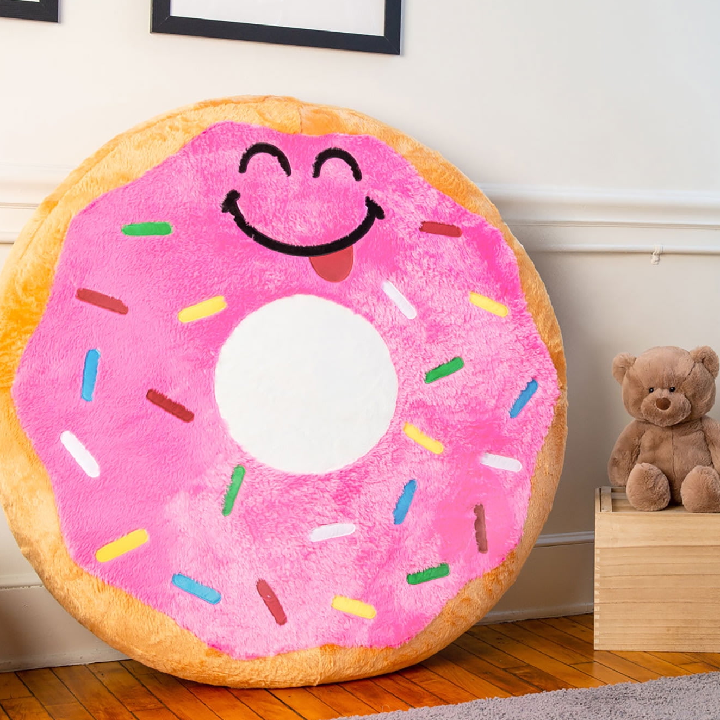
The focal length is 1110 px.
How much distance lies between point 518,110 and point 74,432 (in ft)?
3.69

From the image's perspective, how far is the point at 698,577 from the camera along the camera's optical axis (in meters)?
2.01

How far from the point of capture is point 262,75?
2.02m

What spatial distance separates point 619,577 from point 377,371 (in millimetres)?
598

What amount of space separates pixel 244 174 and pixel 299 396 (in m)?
0.37

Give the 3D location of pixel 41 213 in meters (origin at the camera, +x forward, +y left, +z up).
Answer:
(1.71, 0.49, 0.23)

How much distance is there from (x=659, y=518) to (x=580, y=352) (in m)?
0.44

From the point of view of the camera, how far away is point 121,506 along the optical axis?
170 cm

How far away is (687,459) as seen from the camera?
2112 mm

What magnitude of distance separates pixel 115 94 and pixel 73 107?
3.0 inches

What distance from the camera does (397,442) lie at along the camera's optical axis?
187 centimetres

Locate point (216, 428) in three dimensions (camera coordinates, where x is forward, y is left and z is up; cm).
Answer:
(177, 23, -11)

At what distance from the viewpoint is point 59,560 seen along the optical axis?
1667 millimetres

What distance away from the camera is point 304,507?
1.80 metres

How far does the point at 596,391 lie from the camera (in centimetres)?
234

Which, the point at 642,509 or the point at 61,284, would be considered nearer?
the point at 61,284

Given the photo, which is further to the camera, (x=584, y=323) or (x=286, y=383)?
(x=584, y=323)

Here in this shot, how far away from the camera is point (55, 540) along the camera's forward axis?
1.66 metres

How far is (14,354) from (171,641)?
50 cm

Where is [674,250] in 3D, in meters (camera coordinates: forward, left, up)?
(2.39, -0.67, 0.23)

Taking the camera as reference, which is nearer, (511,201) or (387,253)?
(387,253)
